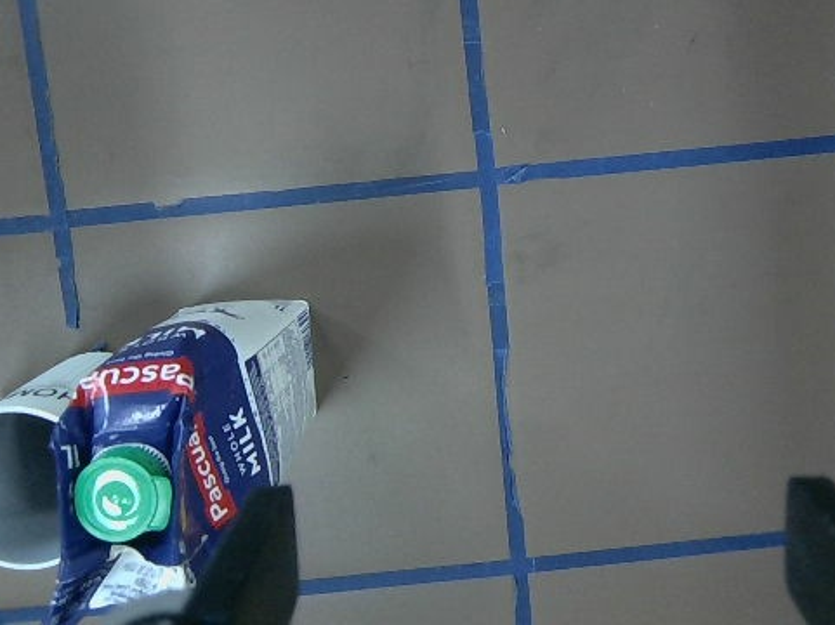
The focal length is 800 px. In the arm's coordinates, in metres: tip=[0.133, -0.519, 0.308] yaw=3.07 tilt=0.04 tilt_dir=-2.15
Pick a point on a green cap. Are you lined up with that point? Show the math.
Green cap: at (122, 490)
Spot straight below the gripper: (489, 275)
Error right in the image ≈ -0.136 m
Error up in the image ≈ -0.046 m
Image right, in the arm's axes = (cos(yaw), sin(yaw)) = (cos(3.07), sin(3.07)) = (-0.997, 0.072)
Image up, in the arm's axes = (-sin(yaw), cos(yaw)) = (-0.072, -0.997)
Move = error right * image right + error up * image up = -0.136 * (-0.997, 0.072) + (-0.046) * (-0.072, -0.997) = (0.139, 0.036) m
New position = tip + move = (0.133, -0.519) + (0.139, 0.036) = (0.272, -0.483) m
Length of the move = sqrt(0.139^2 + 0.036^2) = 0.144 m
Lined up (within 0.02 m)? 0.144 >= 0.02, so no
